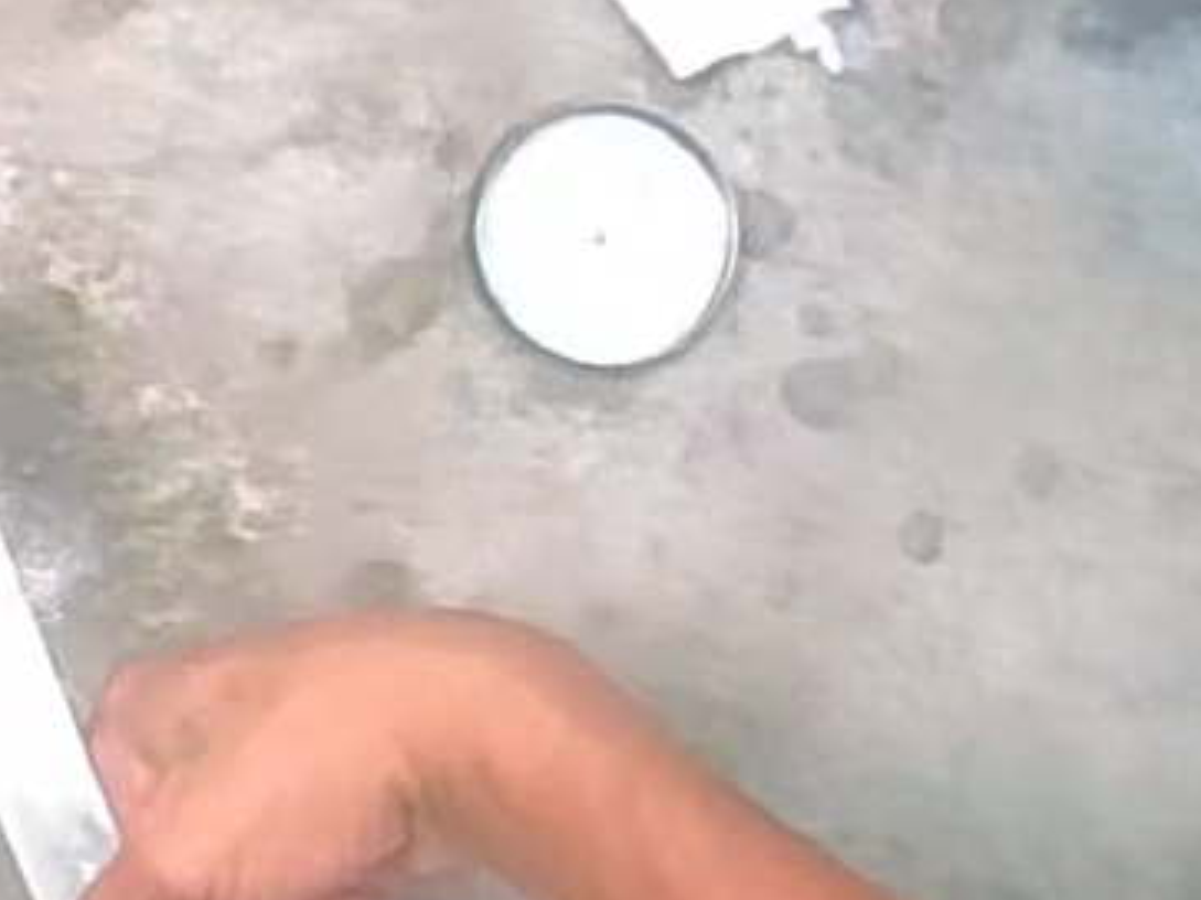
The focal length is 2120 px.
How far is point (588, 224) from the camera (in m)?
0.619
